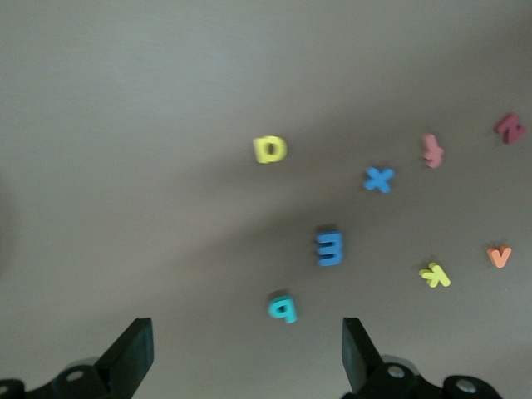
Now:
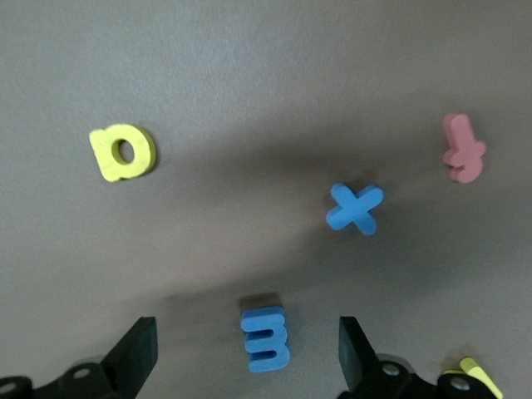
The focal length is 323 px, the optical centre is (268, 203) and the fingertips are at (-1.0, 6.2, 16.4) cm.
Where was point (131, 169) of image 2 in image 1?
[274, 157]
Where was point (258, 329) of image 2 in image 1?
[325, 241]
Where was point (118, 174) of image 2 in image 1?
[265, 160]
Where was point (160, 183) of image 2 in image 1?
[287, 163]
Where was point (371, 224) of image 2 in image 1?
[387, 187]
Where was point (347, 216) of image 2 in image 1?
[374, 183]
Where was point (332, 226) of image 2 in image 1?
[367, 187]
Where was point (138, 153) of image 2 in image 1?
[277, 150]
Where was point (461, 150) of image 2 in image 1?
[431, 151]
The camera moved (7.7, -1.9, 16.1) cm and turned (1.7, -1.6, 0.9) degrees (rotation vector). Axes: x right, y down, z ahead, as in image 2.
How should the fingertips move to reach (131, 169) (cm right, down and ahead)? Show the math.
In image 1: (274, 157)
Lens distortion: small
Corrected for the turn = (274, 157) rotated by (-1.7, 1.6, -0.9) degrees = (282, 167)
Shift in x = 282 - 131 = 151 px
Pixels from centre = 282 - 268 = 14 px
Depth = (focal length * move right - pixels from centre * move ahead) / shift = (323 * 7.7 - 14 * 16.1) / 151 = (2487.1 - 225.4) / 151 = 2261.7 / 151 = 15.0 cm
Right of the camera = (x - centre x) * depth / focal length = (131 - 268) * 15.0 / 323 = -6.4 cm
Down from the camera = (y - centre y) * depth / focal length = (169 - 203) * 15.0 / 323 = -1.6 cm
From the fingertips = (right, down, depth) - fingertips = (-6.4, -1.6, 15.0) - (-1.0, 6.2, 16.4) = (-5.4, -7.8, -1.4) cm
Between the fingers? no
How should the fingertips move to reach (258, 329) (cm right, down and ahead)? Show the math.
In image 1: (325, 241)
Lens distortion: small
Corrected for the turn = (325, 241) rotated by (-1.7, 1.6, -0.9) degrees = (335, 250)
Shift in y = 250 - 329 = -79 px
Pixels from centre = 250 - 203 = 47 px
Depth = (focal length * move down - pixels from centre * move ahead) / shift = (323 * (-1.9) - 47 * 16.1) / (-79) = (-613.7 - 756.7) / (-79) = -1370.4 / (-79) = 17.3 cm
Right of the camera = (x - centre x) * depth / focal length = (258 - 268) * 17.3 / 323 = -0.5 cm
Down from the camera = (y - centre y) * depth / focal length = (329 - 203) * 17.3 / 323 = 6.7 cm
From the fingertips = (right, down, depth) - fingertips = (-0.5, 6.7, 17.3) - (-1.0, 6.2, 16.4) = (0.5, 0.5, 0.9) cm
Between the fingers? maybe
